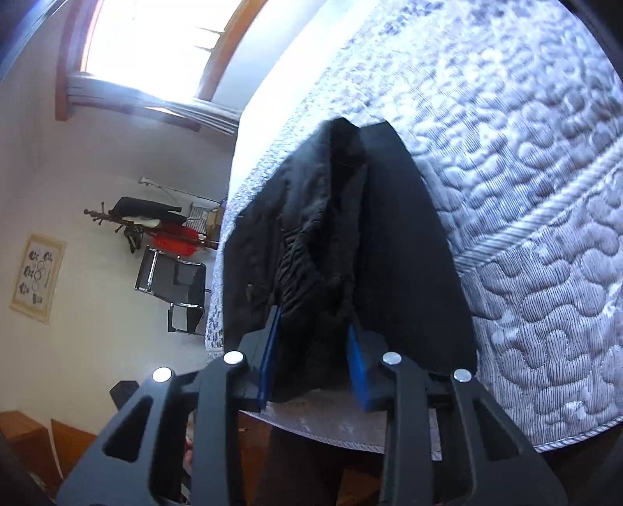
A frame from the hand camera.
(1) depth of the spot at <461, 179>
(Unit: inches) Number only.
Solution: 6.3
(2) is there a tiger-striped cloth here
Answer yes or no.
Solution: no
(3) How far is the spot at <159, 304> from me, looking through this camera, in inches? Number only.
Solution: 80.5
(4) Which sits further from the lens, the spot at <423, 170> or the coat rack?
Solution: coat rack
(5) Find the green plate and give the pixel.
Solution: not in this picture
